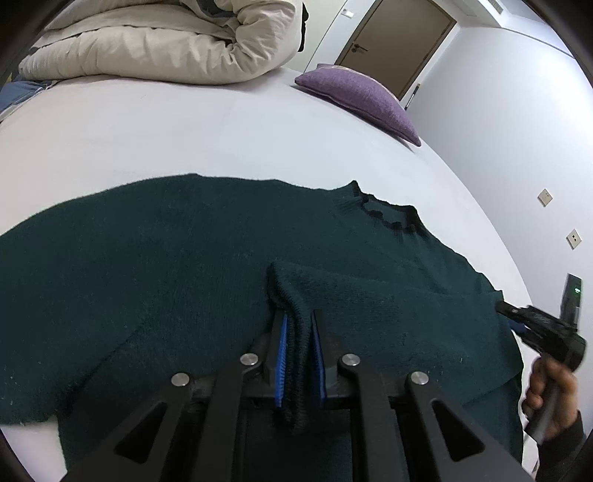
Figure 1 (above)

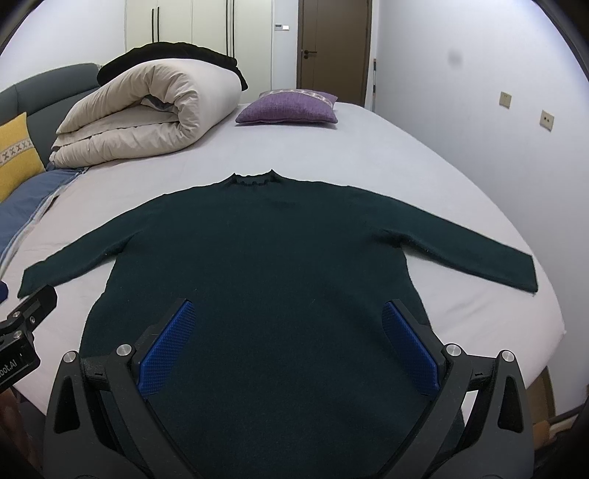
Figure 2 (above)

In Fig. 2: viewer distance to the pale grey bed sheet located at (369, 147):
767 millimetres
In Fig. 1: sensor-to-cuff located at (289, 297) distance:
137 millimetres
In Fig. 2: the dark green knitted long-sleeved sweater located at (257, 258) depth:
351 millimetres
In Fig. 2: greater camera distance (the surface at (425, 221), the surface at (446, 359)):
the surface at (425, 221)
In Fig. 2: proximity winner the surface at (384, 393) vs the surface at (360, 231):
the surface at (384, 393)
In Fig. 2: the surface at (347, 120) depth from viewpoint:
1055 millimetres
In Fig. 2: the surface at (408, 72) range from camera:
1743 millimetres
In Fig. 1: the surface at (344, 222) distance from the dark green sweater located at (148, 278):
174 millimetres
